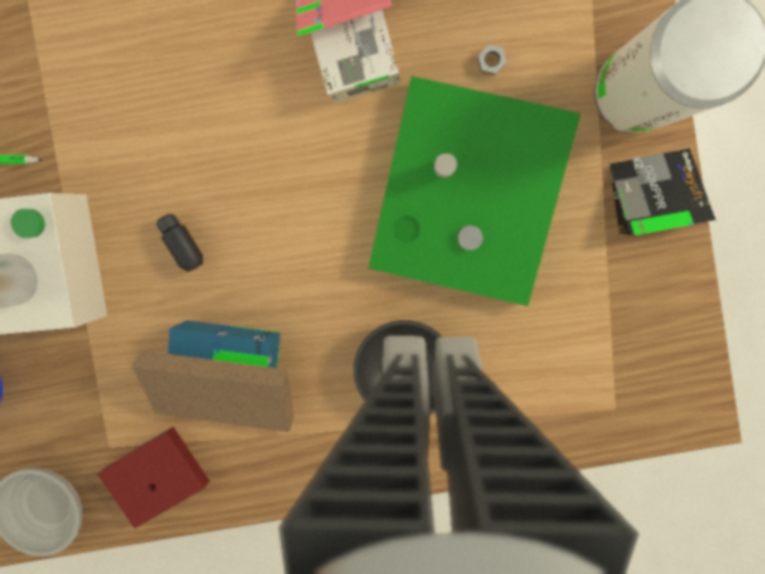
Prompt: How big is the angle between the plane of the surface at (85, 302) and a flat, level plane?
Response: about 90°

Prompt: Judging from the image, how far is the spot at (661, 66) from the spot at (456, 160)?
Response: about 15.7 cm

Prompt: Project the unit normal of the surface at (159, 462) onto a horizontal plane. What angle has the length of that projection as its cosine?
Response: about 90°

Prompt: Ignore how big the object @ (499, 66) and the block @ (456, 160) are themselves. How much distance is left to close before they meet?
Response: about 1.8 cm

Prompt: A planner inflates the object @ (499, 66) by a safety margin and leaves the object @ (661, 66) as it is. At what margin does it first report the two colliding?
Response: about 7.2 cm

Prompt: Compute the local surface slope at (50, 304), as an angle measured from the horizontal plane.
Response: about 0°

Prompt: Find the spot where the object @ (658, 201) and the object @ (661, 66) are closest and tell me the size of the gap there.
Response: about 1.9 cm

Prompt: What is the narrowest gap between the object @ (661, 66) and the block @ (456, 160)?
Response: about 1.7 cm

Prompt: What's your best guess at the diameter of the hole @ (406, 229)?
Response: about 2.2 cm

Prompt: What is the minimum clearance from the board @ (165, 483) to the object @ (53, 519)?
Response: about 2.7 cm

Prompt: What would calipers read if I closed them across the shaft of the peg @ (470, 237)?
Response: about 1.9 cm

